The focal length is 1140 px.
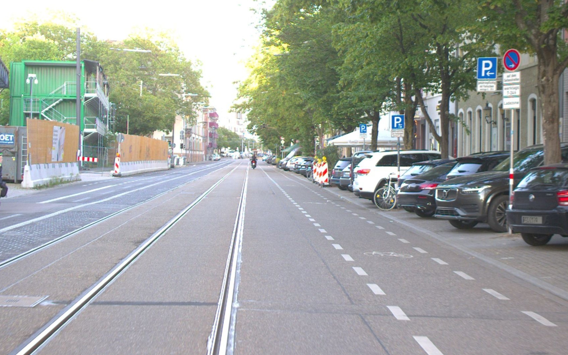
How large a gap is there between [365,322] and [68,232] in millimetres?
11526

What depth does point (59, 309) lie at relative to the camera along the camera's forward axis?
36.1ft

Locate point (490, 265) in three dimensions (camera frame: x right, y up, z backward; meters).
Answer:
(3.10, -1.32, -17.13)

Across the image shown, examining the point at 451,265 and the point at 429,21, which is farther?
the point at 429,21

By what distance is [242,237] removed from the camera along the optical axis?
20.5 meters

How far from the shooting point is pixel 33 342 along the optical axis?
923 centimetres

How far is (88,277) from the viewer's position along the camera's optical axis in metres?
13.9

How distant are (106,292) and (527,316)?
14.9ft

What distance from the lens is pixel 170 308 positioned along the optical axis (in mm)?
11346

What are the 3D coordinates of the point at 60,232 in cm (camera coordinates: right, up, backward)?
(-415, -102, -2117)

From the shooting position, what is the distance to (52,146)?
52215mm

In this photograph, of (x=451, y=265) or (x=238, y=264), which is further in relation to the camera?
(x=451, y=265)

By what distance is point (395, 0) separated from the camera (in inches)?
1003

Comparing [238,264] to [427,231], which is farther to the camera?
[427,231]

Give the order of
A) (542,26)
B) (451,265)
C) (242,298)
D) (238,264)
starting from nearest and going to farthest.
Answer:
(242,298)
(238,264)
(451,265)
(542,26)

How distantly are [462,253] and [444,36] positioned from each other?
13587 mm

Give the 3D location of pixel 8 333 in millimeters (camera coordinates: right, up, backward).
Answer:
(-2327, -1306, -9613)

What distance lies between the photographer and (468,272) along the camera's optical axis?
15.9m

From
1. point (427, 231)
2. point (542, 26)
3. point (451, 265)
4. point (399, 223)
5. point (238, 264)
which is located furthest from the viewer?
point (399, 223)

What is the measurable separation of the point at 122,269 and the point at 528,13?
1373 cm

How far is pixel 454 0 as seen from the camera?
26744 millimetres

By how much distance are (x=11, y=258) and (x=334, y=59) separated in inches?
1487

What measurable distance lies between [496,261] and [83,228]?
862 cm
